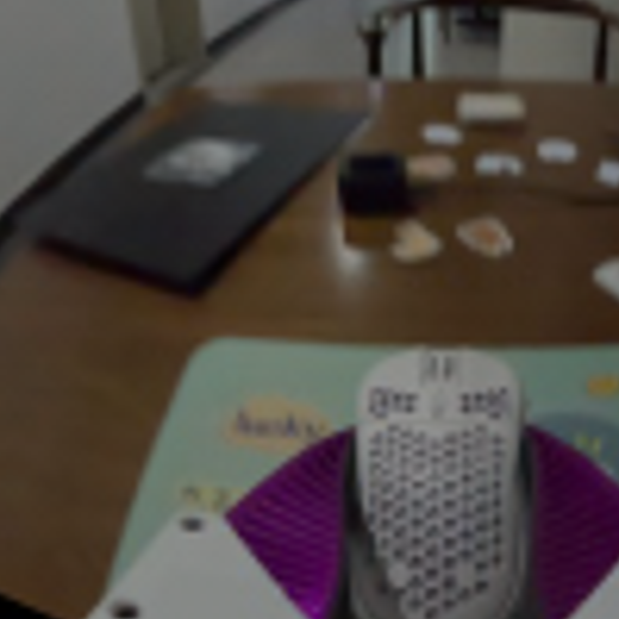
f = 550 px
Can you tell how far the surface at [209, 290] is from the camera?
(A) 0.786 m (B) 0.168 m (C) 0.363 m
C
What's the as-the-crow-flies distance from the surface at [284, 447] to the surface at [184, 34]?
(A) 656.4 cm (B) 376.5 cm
B
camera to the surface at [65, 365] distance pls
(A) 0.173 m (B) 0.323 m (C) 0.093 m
B
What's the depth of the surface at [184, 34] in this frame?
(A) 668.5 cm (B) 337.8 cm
B
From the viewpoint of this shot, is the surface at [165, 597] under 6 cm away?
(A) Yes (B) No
B
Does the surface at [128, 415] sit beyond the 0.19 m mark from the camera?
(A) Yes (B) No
A
